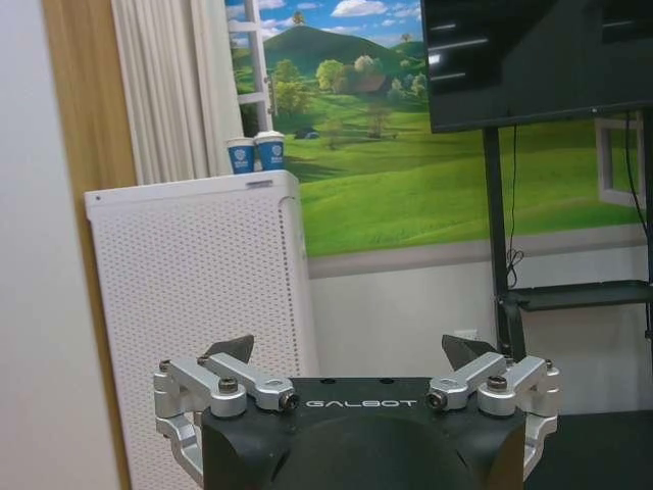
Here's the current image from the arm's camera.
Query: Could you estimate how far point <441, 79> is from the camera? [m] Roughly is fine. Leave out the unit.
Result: 1.2
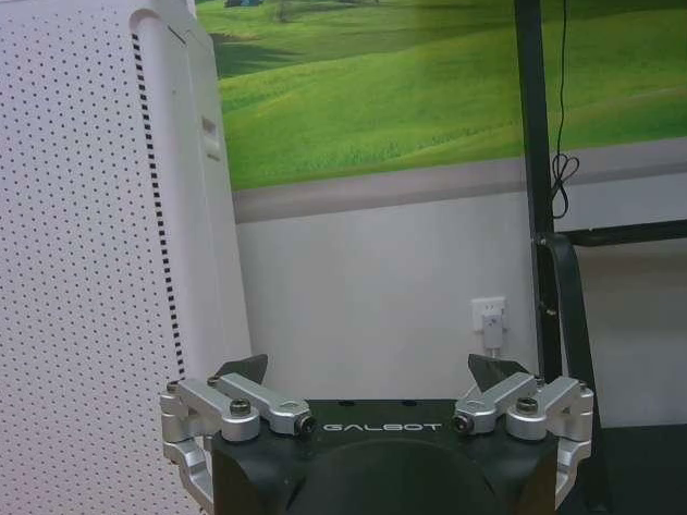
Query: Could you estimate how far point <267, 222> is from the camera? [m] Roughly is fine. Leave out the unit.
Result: 1.1
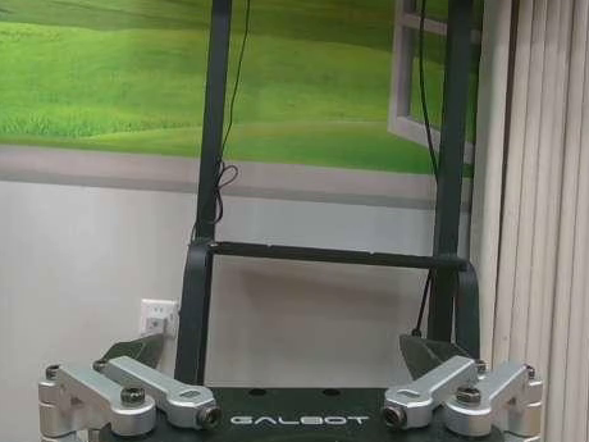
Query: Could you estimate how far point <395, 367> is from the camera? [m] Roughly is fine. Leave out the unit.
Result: 1.2
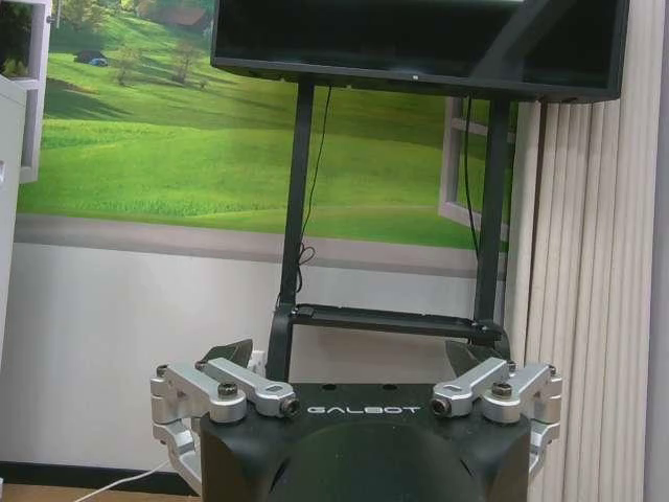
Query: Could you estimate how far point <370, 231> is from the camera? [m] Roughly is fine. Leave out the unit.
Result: 1.2
